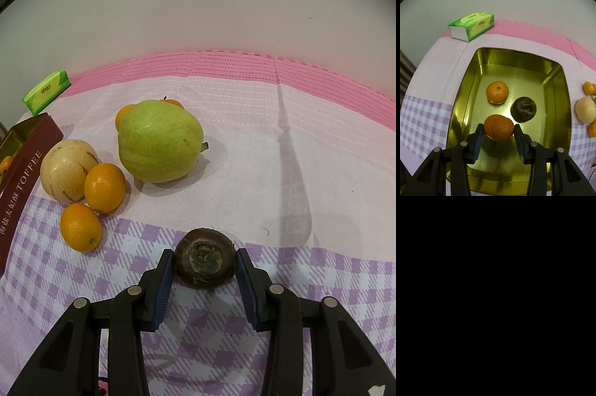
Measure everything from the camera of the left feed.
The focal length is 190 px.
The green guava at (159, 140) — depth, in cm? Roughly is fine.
about 11 centimetres
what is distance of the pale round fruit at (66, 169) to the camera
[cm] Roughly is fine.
about 13 centimetres
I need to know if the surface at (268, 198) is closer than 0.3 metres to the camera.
yes
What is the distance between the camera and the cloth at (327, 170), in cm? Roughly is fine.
about 15 centimetres
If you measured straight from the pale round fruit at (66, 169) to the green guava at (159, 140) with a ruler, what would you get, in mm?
about 87 millimetres
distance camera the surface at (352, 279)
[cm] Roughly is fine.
about 10 centimetres
